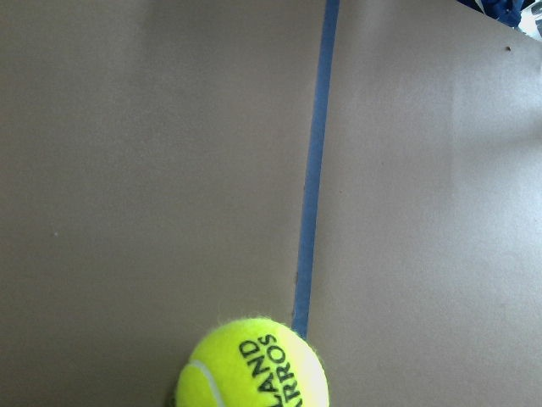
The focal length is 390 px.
| depth reading for the point at (85, 91) (centimetres) | 21.0 |
| depth reading for the point at (261, 242) (centimetres) | 23.2 |
| depth reading for the point at (374, 124) (centimetres) | 28.0 |
| depth reading for the point at (267, 201) (centimetres) | 23.8 |
| depth reading for the point at (276, 260) (centimetres) | 23.3 |
| depth reading for the point at (373, 304) (centimetres) | 25.3 |
| estimated 3D distance, the point at (267, 201) to the point at (261, 242) (centimetres) | 2.6 |
| estimated 3D distance, the point at (276, 260) to the point at (374, 124) (centimetres) | 12.4 |
